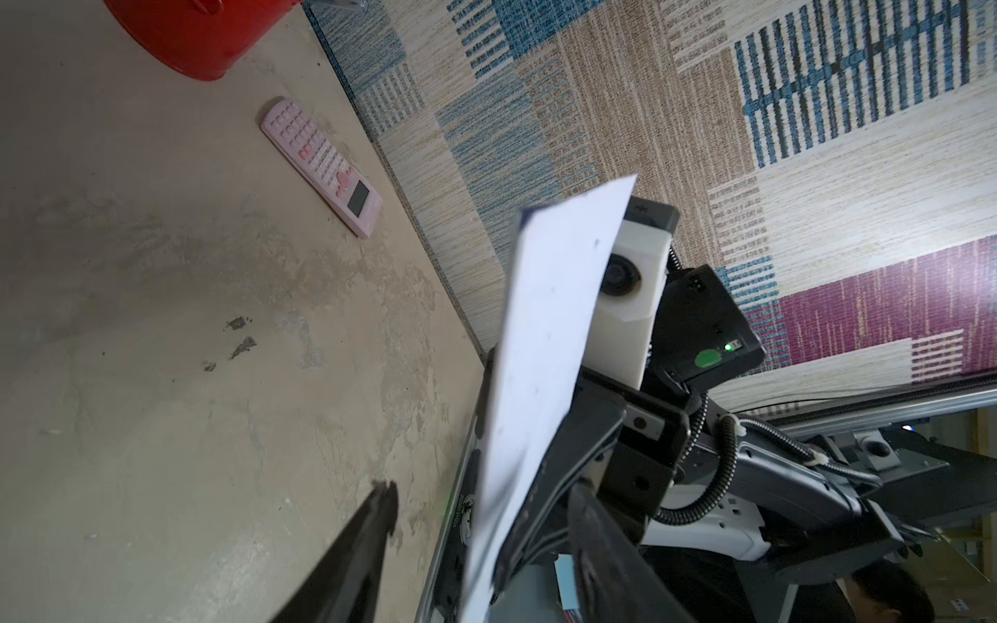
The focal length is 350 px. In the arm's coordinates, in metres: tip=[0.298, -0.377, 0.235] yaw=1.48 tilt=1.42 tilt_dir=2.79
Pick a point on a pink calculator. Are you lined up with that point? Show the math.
Pink calculator: at (299, 139)
Spot straight below the gripper: (482, 499)
Offset right in the image: about -0.066 m
Offset up in the image: about 0.349 m
Image right, in the arm's axes = (cos(yaw), sin(yaw)) = (cos(1.48), sin(1.48)) = (0.091, 0.996)
Image up, in the arm's axes = (-sin(yaw), cos(yaw)) = (-0.996, 0.091)
Move = offset right * image right + offset up * image up = -0.066 * (0.091, 0.996) + 0.349 * (-0.996, 0.091) = (-0.354, -0.034) m
Goal = tip + move = (0.298, -0.377) + (-0.354, -0.034) = (-0.056, -0.411) m
Length of the move = sqrt((-0.354)^2 + (-0.034)^2) = 0.356 m
Lined up (within 0.02 m)? 0.356 >= 0.02, so no
